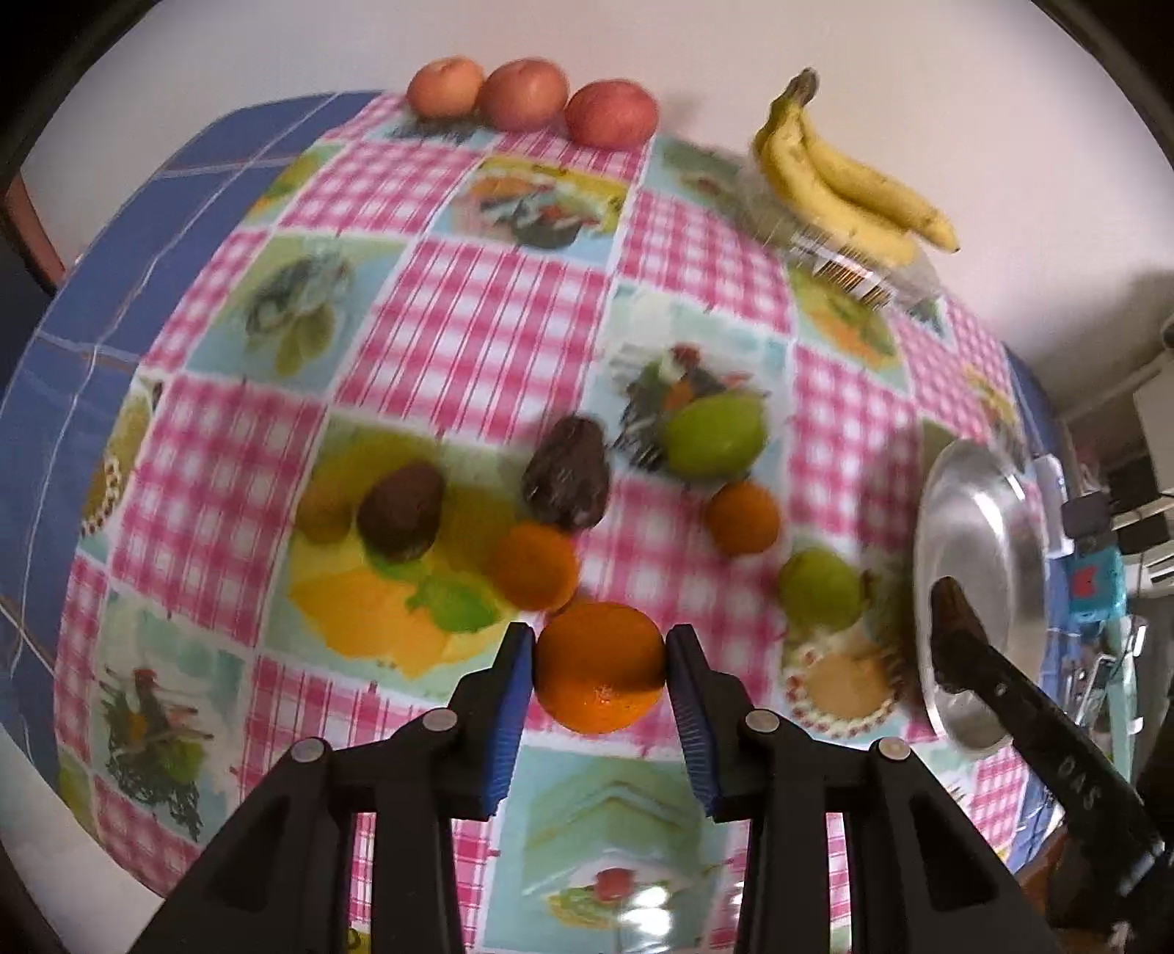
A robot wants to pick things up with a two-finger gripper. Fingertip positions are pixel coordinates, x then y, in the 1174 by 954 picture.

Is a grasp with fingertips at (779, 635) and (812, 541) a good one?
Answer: Yes

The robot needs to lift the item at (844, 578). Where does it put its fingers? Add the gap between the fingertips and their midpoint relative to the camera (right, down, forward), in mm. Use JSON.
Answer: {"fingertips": [[780, 663], [839, 539]], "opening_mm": 81, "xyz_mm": [117, 44, 218]}

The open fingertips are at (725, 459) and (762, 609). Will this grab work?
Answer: No

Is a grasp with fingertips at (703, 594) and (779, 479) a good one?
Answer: Yes

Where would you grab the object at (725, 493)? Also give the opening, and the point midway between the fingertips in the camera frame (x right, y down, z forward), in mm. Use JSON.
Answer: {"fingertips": [[677, 516], [785, 524]], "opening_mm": 64, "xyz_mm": [71, 3, 219]}

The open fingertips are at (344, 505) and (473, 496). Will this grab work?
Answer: Yes

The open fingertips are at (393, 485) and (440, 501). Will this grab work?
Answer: No

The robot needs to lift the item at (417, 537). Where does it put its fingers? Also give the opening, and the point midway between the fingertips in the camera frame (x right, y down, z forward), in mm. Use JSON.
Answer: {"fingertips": [[349, 509], [467, 520]], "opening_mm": 55, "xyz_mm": [-82, 0, 186]}

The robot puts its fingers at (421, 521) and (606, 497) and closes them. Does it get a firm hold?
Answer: No

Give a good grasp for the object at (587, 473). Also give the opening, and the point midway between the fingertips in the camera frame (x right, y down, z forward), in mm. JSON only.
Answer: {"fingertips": [[494, 488], [619, 536]], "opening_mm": 60, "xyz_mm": [-16, -1, 200]}

